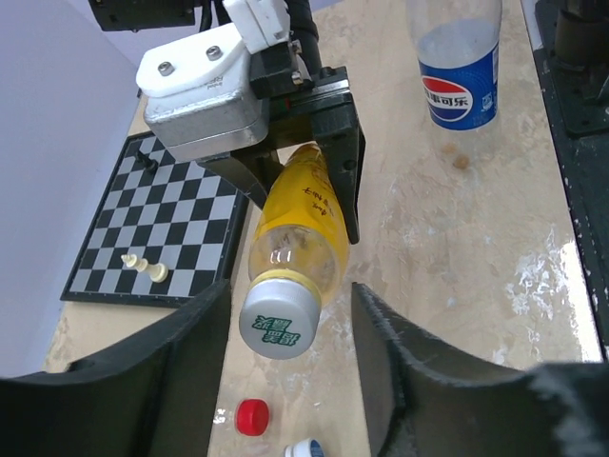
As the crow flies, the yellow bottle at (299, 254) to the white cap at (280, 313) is 3.5 centimetres.
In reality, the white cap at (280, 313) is 2.8 centimetres wide.
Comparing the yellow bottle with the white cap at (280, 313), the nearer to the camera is the white cap.
